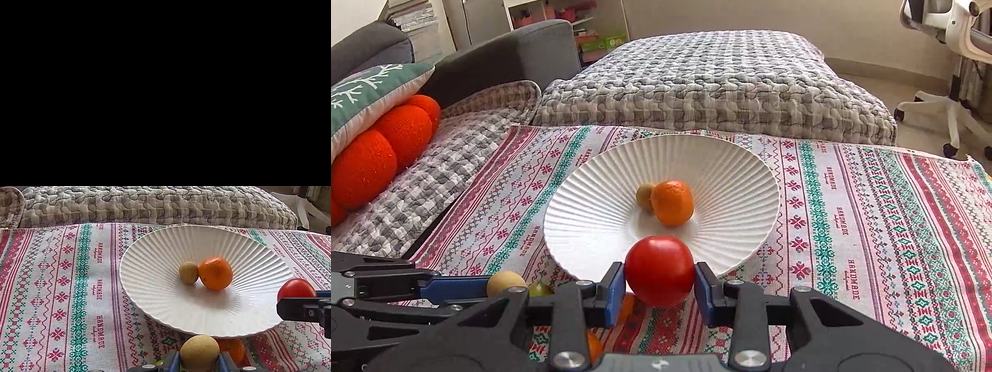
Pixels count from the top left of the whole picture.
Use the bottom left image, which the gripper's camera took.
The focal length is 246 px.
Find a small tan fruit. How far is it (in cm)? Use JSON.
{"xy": [189, 272], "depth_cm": 30.2}
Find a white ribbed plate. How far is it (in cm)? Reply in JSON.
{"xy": [157, 285], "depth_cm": 28.1}
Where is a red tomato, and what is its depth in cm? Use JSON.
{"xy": [296, 289], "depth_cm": 18.7}
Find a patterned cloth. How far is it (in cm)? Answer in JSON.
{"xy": [51, 312], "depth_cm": 24.6}
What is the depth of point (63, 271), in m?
0.29
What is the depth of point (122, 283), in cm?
24.4
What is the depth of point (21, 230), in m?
0.32
